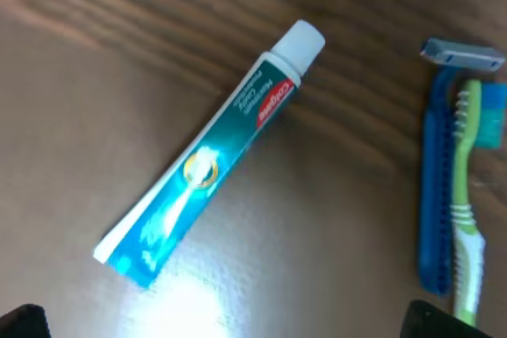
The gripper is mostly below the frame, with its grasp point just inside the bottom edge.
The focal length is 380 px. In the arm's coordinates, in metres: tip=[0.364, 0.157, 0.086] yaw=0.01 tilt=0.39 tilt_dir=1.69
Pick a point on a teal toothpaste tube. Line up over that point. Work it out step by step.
Teal toothpaste tube: at (134, 250)
Spot straight below the gripper: (222, 241)
Gap right in the picture ≈ -0.043 m
Gap up in the picture ≈ -0.003 m
Picture right, in the arm's axes = (cos(yaw), sin(yaw)) = (cos(0.01), sin(0.01)) = (1.000, 0.010)
Picture up, in the arm's axes = (-sin(yaw), cos(yaw)) = (-0.010, 1.000)
Move = gap right × picture right + gap up × picture up = -0.043 × (1.000, 0.010) + (-0.003) × (-0.010, 1.000) = (-0.043, -0.003) m
Target = tip + move = (0.364, 0.157) + (-0.043, -0.003) = (0.321, 0.154) m
Distance to move = √((-0.043)² + (-0.003)²) = 0.043 m
Lined up already (within 0.02 m)? 0.043 ≥ 0.02, so no
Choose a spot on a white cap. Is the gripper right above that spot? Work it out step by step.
White cap: at (300, 46)
Spot straight below the gripper: (222, 241)
Gap right in the picture ≈ 0.032 m
Gap up in the picture ≈ 0.090 m
Picture right, in the arm's axes = (cos(yaw), sin(yaw)) = (cos(0.01), sin(0.01)) = (1.000, 0.010)
Picture up, in the arm's axes = (-sin(yaw), cos(yaw)) = (-0.010, 1.000)
Move = gap right × picture right + gap up × picture up = 0.032 × (1.000, 0.010) + 0.090 × (-0.010, 1.000) = (0.031, 0.090) m
Target = tip + move = (0.364, 0.157) + (0.031, 0.090) = (0.395, 0.247) m
Distance to move = √(0.031² + 0.090²) = 0.095 m
Lined up (within 0.02 m)? 0.095 ≥ 0.02, so no
